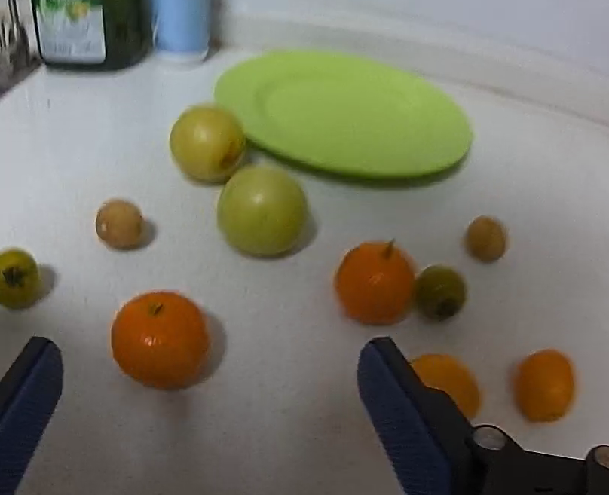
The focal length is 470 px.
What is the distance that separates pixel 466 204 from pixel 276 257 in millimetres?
154

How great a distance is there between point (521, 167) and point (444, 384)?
273mm

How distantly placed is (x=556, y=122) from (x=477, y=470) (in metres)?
0.52

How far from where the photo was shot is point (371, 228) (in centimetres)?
29.0

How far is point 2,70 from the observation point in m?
0.44

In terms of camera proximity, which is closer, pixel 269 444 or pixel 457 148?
pixel 269 444

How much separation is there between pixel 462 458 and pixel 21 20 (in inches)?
22.63

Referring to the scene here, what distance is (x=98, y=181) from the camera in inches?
11.27

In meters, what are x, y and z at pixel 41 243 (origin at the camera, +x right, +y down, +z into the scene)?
(-0.150, 0.000, 0.236)

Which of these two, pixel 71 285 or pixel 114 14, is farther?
pixel 114 14

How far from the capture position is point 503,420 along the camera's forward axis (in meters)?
0.20

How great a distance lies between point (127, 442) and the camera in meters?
0.17

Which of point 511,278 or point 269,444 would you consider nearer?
point 269,444

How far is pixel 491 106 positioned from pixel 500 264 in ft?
0.87

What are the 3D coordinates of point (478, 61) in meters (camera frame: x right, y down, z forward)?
(0.211, -0.207, 0.484)

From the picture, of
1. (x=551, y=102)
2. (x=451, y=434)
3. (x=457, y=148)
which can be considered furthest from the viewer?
(x=551, y=102)

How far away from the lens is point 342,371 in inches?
8.29

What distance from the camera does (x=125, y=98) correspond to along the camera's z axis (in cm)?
38.1

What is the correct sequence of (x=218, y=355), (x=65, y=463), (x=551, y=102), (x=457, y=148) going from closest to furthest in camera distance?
(x=65, y=463) < (x=218, y=355) < (x=457, y=148) < (x=551, y=102)

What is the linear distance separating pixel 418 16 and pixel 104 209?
1.365 ft

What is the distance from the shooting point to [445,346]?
0.750 ft

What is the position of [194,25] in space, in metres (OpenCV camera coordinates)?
(-0.103, -0.220, 0.414)

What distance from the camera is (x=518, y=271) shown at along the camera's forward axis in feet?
0.91
